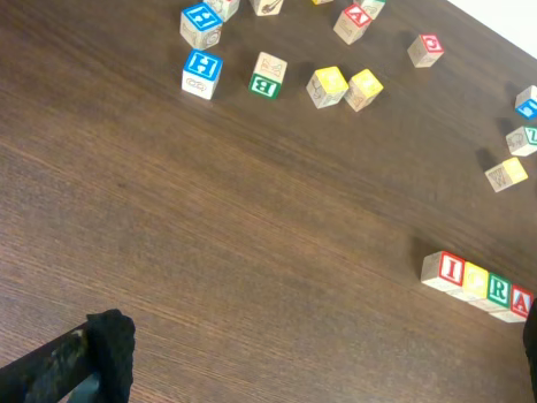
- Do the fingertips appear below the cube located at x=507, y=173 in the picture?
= Yes
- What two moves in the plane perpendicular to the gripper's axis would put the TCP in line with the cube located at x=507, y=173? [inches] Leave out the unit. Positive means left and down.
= -9.2, 4.1
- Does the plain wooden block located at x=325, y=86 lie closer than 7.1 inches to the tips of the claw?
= No
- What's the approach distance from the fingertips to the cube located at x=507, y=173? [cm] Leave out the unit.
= 35.6
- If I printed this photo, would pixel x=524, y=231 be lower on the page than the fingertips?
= No
